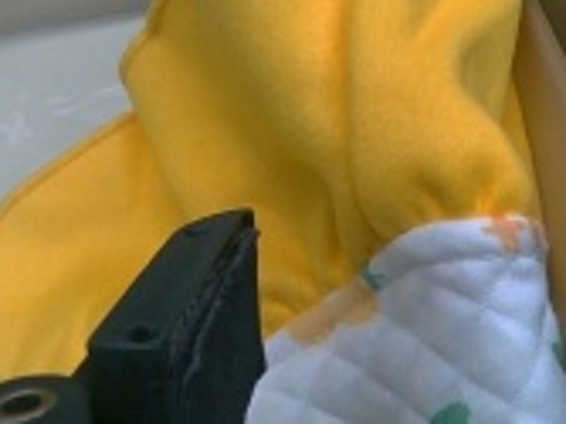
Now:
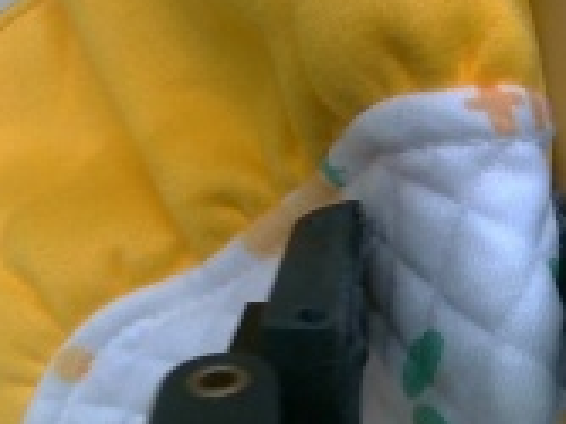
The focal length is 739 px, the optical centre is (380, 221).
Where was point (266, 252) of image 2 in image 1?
[308, 341]
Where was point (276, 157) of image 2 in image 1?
[320, 263]
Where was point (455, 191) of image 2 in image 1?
[476, 295]
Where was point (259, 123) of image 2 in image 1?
[311, 234]
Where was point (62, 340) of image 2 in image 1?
hidden
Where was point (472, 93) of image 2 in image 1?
[487, 221]
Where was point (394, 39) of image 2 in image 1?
[429, 182]
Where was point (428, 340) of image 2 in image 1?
[453, 410]
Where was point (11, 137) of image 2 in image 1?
[94, 238]
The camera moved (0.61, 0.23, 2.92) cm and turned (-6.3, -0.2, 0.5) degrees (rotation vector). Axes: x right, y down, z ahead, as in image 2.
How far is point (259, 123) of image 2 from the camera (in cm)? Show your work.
In image 1: (311, 234)
Lens distortion: small
With the camera's turn undone = (311, 234) rotated by (6.3, 0.2, -0.5) degrees = (313, 153)
Shift in x = 313 - 259 = 54 px
Pixels from centre = 313 - 380 = -67 px
Depth = (focal length * move right - pixels from centre * move ahead) / shift = (739 * 0.61 - (-67) * 2.92) / 54 = (450.79 - (-195.64)) / 54 = 646.43 / 54 = 12.0 cm
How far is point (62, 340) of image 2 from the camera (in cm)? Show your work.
In image 1: hidden, so can't triangulate
Depth by eye: about 13.4 cm
